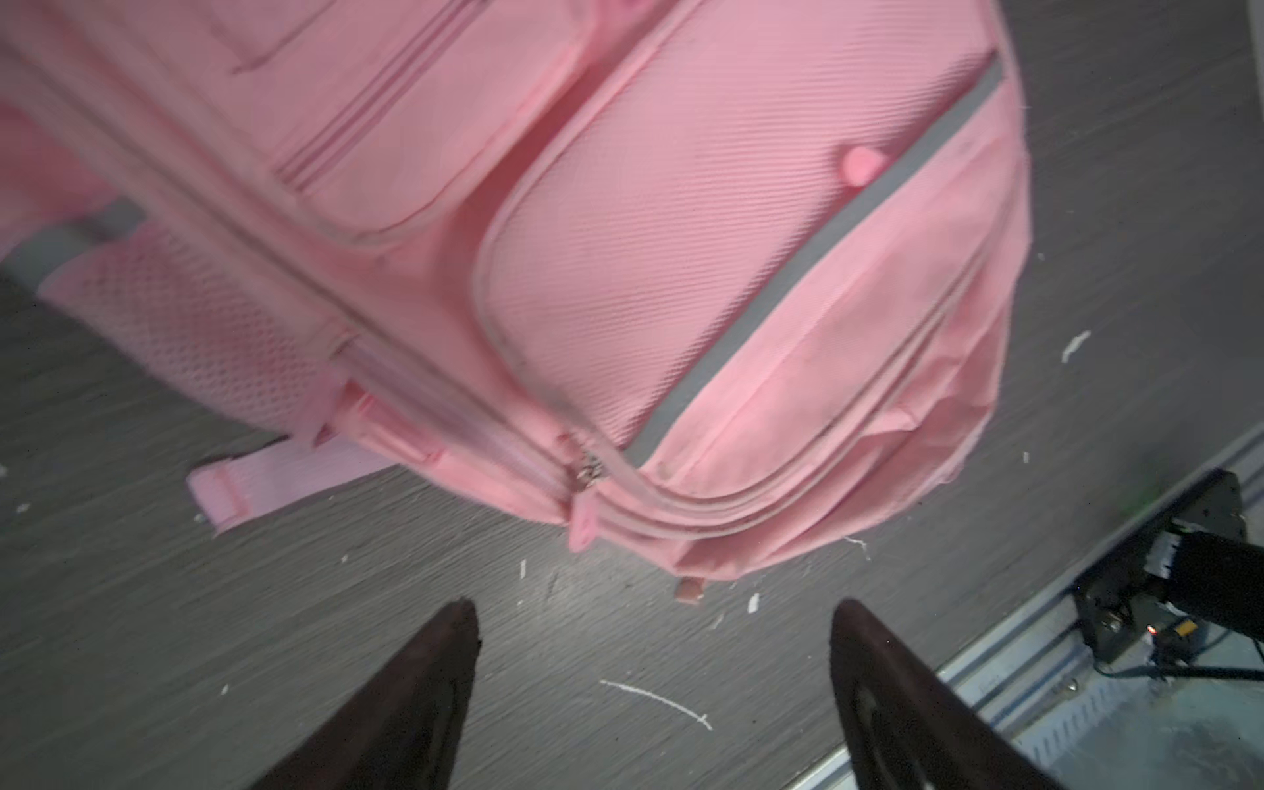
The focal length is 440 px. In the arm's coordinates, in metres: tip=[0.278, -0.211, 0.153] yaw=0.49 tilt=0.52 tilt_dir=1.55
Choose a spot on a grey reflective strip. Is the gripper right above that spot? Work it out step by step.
Grey reflective strip: at (945, 127)
Where the gripper would land: (585, 517)
Gap right in the picture ~ 0.138 m
Gap up in the picture ~ 0.143 m
Picture right, in the arm's axes = (cos(yaw), sin(yaw)) = (cos(0.49), sin(0.49)) = (0.882, 0.471)
Picture up, in the arm's axes = (-sin(yaw), cos(yaw)) = (-0.471, 0.882)
Move = gap right * picture right + gap up * picture up = 0.138 * (0.882, 0.471) + 0.143 * (-0.471, 0.882) = (0.054, 0.191) m
New position = tip + move = (0.278, -0.211) + (0.054, 0.191) = (0.332, -0.020) m
Length of the move = sqrt(0.054**2 + 0.191**2) = 0.198 m
Lined up (within 0.02 m)? 0.198 >= 0.02, so no
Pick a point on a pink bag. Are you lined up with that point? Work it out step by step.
Pink bag: at (612, 256)
Where the gripper would land: (585, 517)
Gap right in the picture ~ 0.008 m
Gap up in the picture ~ 0.091 m
Picture right, in the arm's axes = (cos(yaw), sin(yaw)) = (cos(0.49), sin(0.49)) = (0.882, 0.471)
Picture up, in the arm's axes = (-sin(yaw), cos(yaw)) = (-0.471, 0.882)
Move = gap right * picture right + gap up * picture up = 0.008 * (0.882, 0.471) + 0.091 * (-0.471, 0.882) = (-0.036, 0.084) m
New position = tip + move = (0.278, -0.211) + (-0.036, 0.084) = (0.242, -0.127) m
Length of the move = sqrt((-0.036)**2 + 0.084**2) = 0.091 m
Lined up (within 0.02 m)? 0.091 >= 0.02, so no
